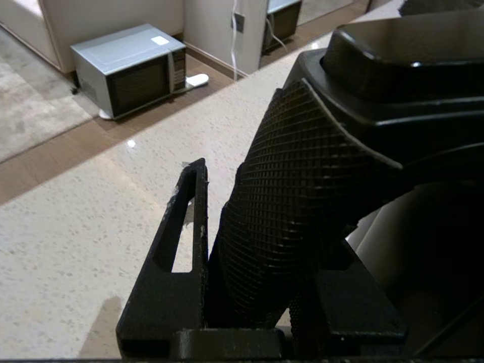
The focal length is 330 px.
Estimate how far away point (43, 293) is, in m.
0.252
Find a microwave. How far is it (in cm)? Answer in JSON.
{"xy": [130, 62], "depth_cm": 148.5}
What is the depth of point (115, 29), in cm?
165.4
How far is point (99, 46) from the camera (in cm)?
155.1
